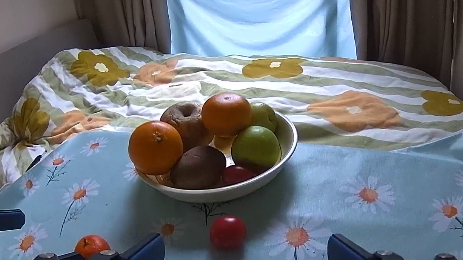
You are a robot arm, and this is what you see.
Query: Suppose a straight sweep across the picture passes the small red fruit @ <228, 233> and then the mandarin @ <90, 245>. Does it end on the right or left side?
Result: Left
Query: Suppose a sheet of paper hides the photo's left half. Would most of the blue cloth @ <392, 240> be hidden?
Result: No
Query: If the small red fruit @ <228, 233> were slid straight toward the mandarin @ <90, 245>, would it move left or right across the image?
Result: Left
